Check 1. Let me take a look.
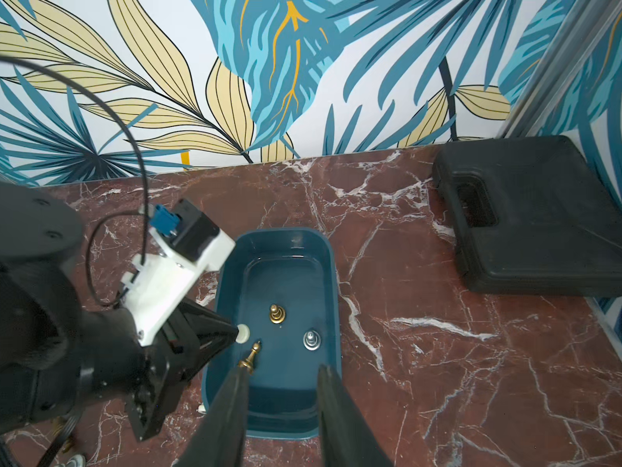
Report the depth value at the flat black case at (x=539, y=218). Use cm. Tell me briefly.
Looks like 38.9 centimeters.

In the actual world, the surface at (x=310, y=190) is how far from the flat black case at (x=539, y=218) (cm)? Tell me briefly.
They're about 34.0 centimeters apart.

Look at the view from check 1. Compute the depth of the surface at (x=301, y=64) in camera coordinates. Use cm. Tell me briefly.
Estimated at 44.3 centimeters.

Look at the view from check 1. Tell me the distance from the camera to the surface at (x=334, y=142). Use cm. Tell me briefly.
Maybe 57.4 centimeters.

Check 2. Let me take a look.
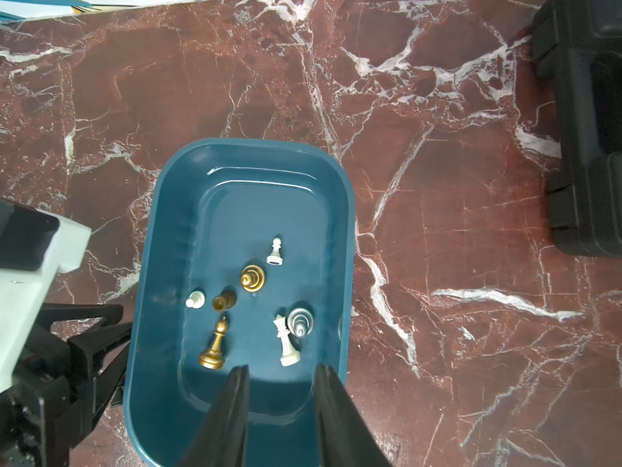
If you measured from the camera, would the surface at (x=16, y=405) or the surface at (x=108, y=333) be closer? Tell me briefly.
The closer one is the surface at (x=16, y=405).

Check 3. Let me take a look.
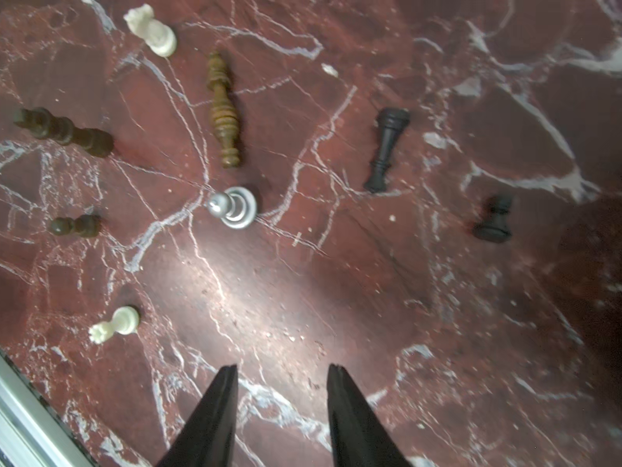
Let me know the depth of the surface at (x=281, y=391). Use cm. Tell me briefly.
Maybe 17.1 centimeters.

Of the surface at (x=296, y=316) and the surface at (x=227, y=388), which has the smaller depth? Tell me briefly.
The closer one is the surface at (x=227, y=388).

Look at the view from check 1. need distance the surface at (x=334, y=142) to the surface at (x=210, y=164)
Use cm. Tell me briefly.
They're about 29.1 centimeters apart.

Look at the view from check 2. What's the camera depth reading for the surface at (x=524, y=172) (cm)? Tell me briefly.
Roughly 28.7 centimeters.

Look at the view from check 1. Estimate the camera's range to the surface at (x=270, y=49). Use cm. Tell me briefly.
Roughly 42.1 centimeters from the viewpoint.

